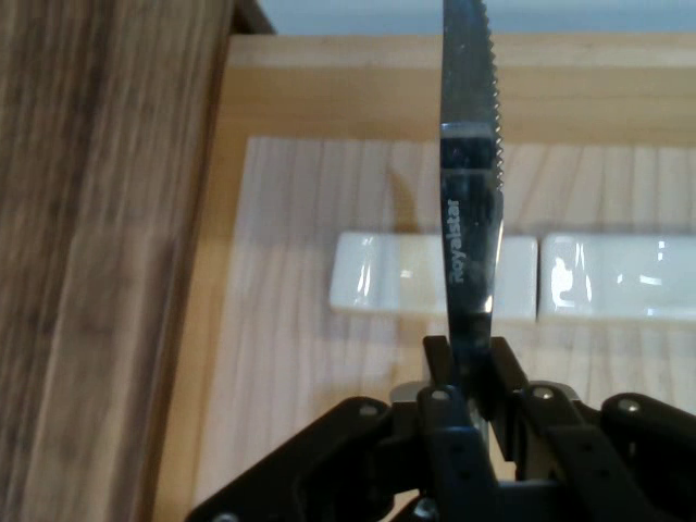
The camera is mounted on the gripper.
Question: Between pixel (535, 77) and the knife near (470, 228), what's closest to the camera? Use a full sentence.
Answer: When pixel (535, 77) and the knife near (470, 228) are compared by distance to the camera, the closer is the knife near (470, 228).

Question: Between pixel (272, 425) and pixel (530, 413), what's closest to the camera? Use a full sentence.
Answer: When pixel (272, 425) and pixel (530, 413) are compared by distance to the camera, the closer is pixel (530, 413).

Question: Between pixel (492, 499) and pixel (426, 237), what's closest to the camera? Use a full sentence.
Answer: When pixel (492, 499) and pixel (426, 237) are compared by distance to the camera, the closer is pixel (492, 499).

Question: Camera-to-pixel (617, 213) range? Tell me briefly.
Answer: The depth of pixel (617, 213) is 0.360 m.

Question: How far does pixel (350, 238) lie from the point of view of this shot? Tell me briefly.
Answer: The camera depth at pixel (350, 238) is 0.368 m.

